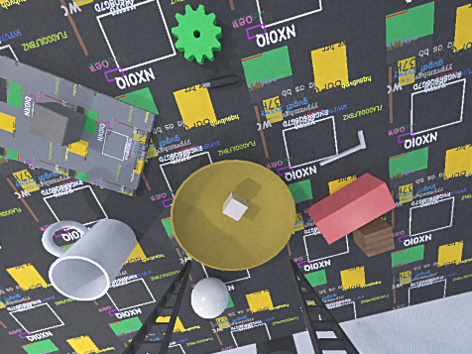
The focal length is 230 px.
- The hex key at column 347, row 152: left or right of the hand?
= right
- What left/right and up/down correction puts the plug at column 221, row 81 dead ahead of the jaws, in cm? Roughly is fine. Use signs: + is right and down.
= (-2, -14)
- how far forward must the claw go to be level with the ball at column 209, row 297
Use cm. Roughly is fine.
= 13
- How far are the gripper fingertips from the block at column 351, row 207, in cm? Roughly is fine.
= 22
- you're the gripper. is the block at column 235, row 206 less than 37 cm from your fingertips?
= yes
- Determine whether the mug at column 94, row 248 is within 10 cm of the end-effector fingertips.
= no
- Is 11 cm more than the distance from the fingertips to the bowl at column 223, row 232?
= no
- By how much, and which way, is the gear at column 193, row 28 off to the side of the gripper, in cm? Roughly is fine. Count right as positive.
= -5
